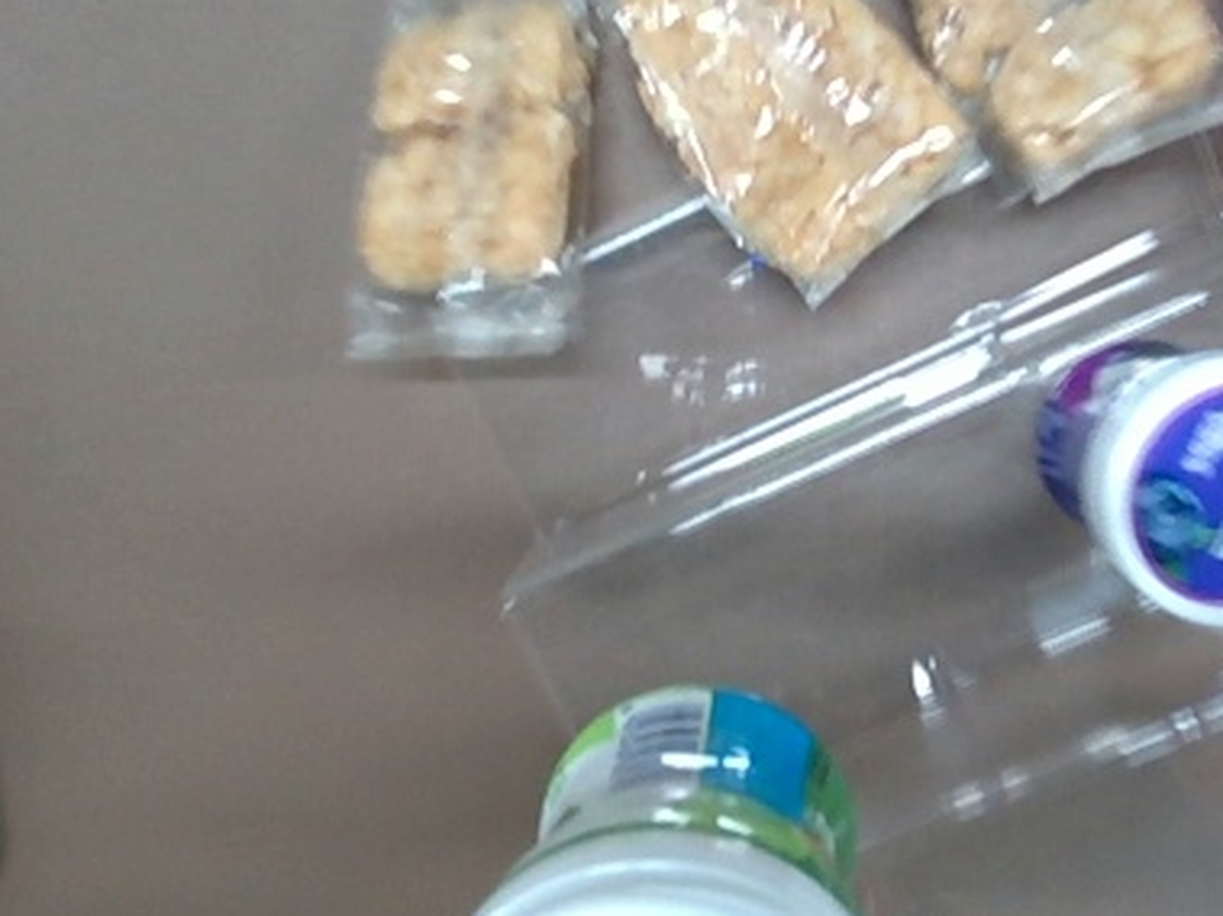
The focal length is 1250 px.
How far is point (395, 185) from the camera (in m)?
0.374
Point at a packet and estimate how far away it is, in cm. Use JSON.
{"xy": [818, 137], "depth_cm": 35.8}
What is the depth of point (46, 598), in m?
0.439
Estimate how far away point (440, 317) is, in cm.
36.9
